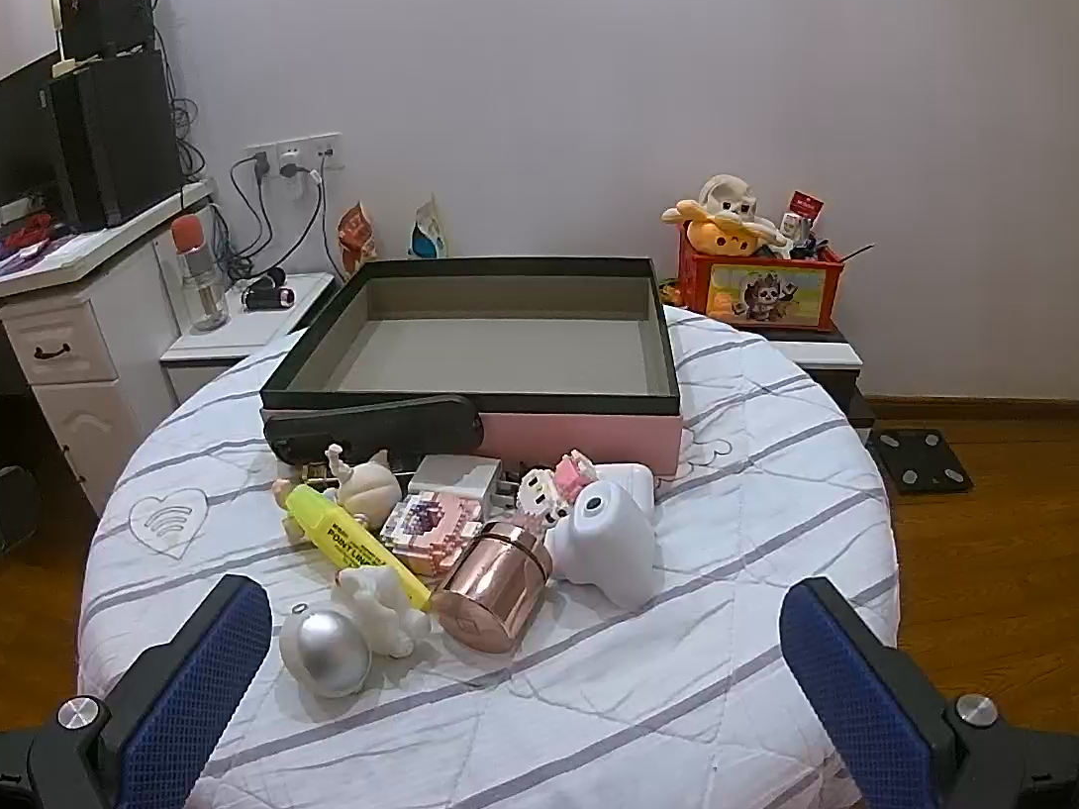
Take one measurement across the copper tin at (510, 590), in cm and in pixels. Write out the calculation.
True size ≈ 4.7 cm
Edges: (461, 554), (537, 611)
Apparent size = sqrt((537 - 461)^2 + (611 - 554)^2) = 95 px
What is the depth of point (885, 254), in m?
1.30
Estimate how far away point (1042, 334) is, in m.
1.35
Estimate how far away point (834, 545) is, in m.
0.32
